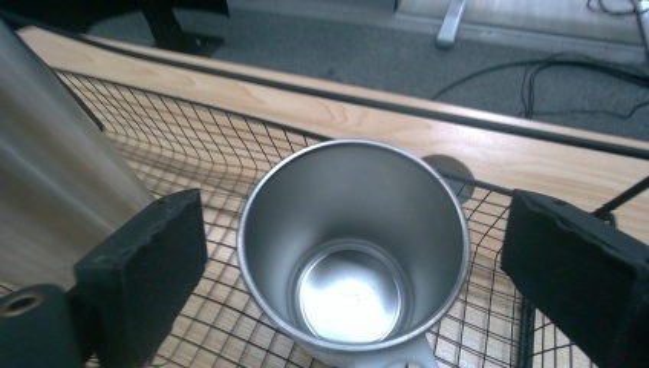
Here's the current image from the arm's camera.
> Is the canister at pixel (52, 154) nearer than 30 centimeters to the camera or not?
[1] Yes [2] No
1
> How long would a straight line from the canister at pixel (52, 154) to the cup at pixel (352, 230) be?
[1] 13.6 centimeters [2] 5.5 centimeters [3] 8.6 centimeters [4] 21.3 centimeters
1
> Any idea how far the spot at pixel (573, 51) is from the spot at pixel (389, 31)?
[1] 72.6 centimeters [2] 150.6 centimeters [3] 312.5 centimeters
1
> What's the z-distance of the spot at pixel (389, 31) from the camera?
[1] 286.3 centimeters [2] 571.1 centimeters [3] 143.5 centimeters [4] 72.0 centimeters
3
